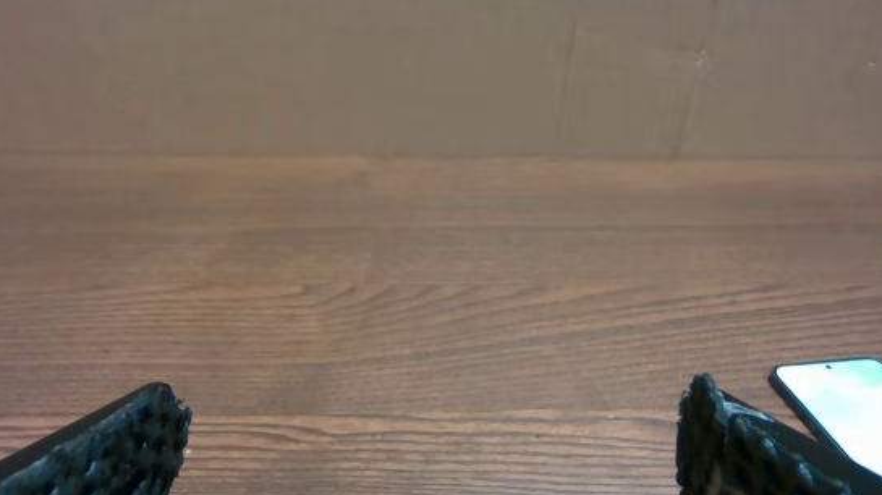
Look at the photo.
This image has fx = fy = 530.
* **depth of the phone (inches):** 12
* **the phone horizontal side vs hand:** right
